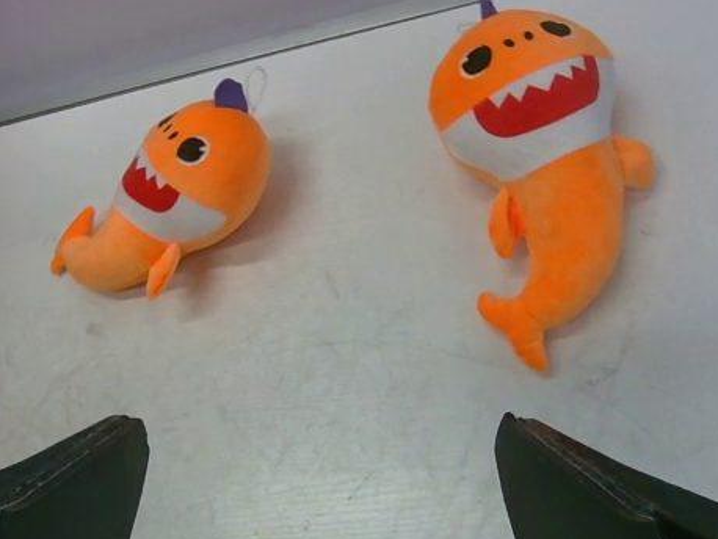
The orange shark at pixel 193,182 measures 8.6 cm across.
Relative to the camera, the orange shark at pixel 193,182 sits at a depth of 43.8 cm.
